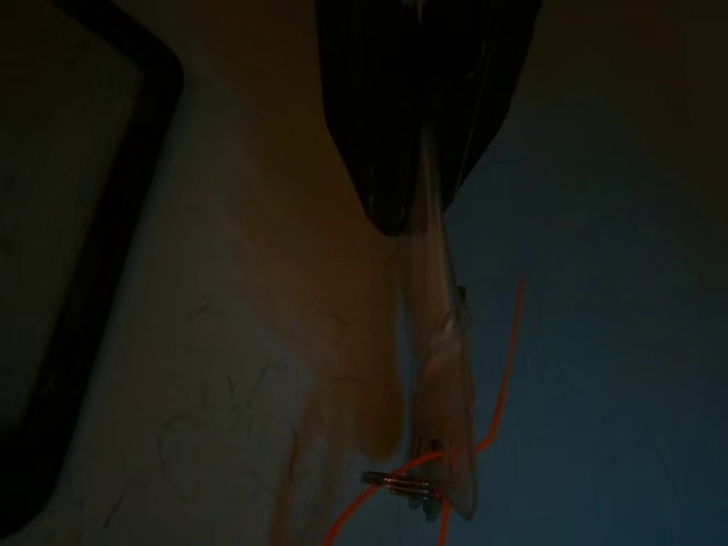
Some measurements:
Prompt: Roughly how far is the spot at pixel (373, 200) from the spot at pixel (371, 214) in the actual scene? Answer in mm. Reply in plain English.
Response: Between the spot at pixel (373, 200) and the spot at pixel (371, 214), the distance is 5 millimetres.

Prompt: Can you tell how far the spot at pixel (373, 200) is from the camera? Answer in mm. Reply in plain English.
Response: From the lens, the spot at pixel (373, 200) is about 83 millimetres away.

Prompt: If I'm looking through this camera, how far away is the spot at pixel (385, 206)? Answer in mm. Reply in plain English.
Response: From the viewpoint of this photo, the spot at pixel (385, 206) is 84 millimetres away.

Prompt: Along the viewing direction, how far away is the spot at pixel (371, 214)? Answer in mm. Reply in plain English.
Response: The range from the camera to the spot at pixel (371, 214) is 87 millimetres.

